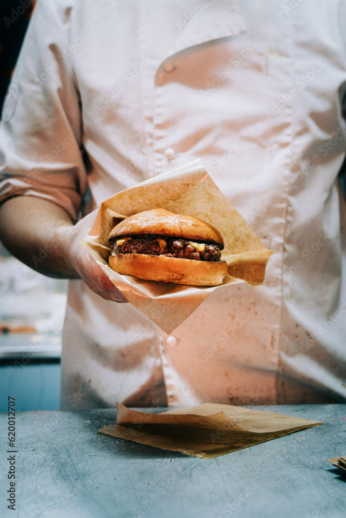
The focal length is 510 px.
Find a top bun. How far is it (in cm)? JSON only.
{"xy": [167, 226], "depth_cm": 48.0}
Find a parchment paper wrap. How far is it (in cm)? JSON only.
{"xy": [204, 428], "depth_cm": 49.7}
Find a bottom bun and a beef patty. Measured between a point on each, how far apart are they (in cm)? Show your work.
Bottom bun: pixel (169, 269), depth ≈ 47.3 cm
Beef patty: pixel (166, 248), depth ≈ 49.2 cm
Difference in the image plane ≈ 2.0 cm
Depth difference = 49.2 - 47.3 = 1.9 cm
Total distance = √(difference in the image plane² + depth difference²) = √(2.0² + 1.9²) = 2.8 cm
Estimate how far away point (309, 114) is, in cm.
61.9
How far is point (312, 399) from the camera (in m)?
0.615
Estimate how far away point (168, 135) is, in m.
0.620
